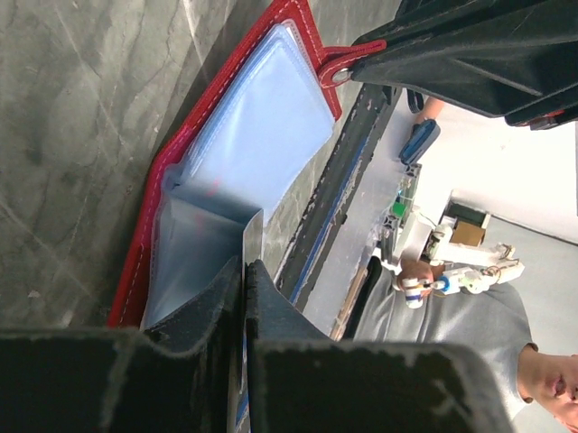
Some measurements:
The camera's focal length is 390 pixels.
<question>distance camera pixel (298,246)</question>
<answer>about 31.1 centimetres</answer>
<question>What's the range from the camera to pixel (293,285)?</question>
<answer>about 33.9 centimetres</answer>
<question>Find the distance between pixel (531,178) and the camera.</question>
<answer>about 188.2 centimetres</answer>
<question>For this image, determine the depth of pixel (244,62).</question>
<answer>about 12.8 centimetres</answer>
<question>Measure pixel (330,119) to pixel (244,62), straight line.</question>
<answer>about 7.4 centimetres</answer>
